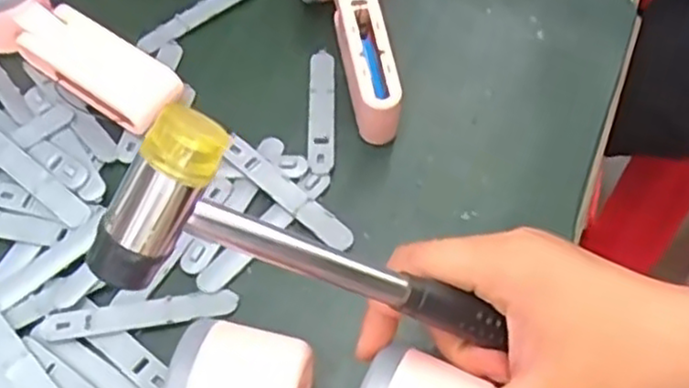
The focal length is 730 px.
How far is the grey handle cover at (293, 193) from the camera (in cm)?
39.9
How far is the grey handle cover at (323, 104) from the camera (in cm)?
43.1
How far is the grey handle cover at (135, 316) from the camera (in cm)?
36.3
